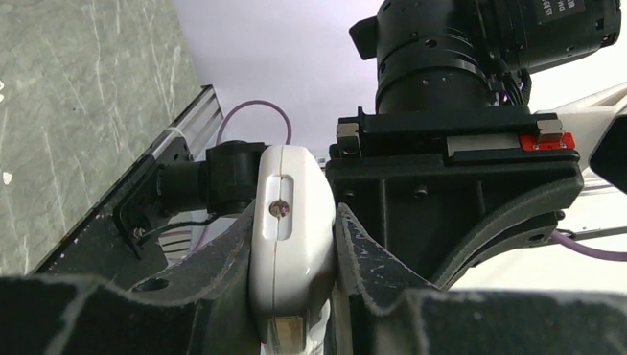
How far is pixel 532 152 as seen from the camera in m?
0.16

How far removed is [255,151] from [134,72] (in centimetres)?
19.1

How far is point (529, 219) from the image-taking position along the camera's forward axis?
0.599ft

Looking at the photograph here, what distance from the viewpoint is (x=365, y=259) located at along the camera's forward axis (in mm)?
93

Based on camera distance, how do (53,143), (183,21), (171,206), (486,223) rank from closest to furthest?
(486,223), (53,143), (171,206), (183,21)

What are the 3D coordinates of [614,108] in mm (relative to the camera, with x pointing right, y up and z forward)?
(122, 28, 163)

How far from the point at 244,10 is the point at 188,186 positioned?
34.6 centimetres

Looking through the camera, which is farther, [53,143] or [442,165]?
[53,143]

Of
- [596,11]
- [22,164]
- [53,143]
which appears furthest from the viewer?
[53,143]

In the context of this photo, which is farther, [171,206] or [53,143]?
[171,206]

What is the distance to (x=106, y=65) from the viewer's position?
1.532 ft

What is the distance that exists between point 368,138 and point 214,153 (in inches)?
13.76

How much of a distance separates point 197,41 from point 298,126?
0.24 metres

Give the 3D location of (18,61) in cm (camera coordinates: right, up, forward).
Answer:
(-24.9, 9.8, 34.7)

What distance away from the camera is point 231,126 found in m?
0.81

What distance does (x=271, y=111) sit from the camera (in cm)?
78.3

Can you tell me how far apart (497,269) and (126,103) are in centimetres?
96.1

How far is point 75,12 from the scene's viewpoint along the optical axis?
424mm

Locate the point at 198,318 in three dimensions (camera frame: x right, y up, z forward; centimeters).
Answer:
(-1.5, -1.9, 5.6)

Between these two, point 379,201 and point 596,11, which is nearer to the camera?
point 379,201

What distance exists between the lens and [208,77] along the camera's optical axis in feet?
2.47

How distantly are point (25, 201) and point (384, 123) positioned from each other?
1.036 feet

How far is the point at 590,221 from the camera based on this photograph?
2.588 ft
